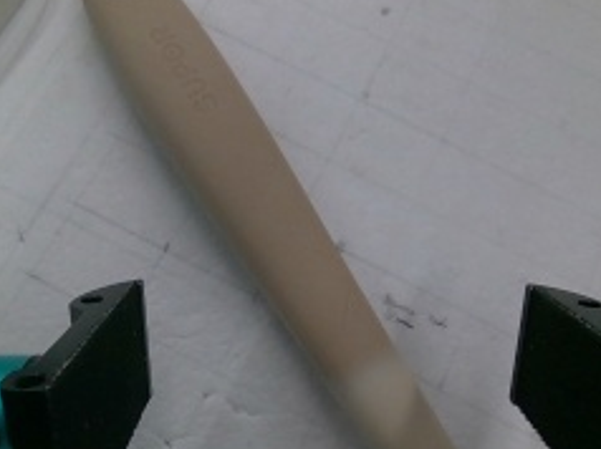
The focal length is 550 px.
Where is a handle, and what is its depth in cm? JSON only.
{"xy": [200, 119], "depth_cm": 11.9}
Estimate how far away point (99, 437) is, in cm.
7.8
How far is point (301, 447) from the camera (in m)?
0.12
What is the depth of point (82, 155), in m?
0.13
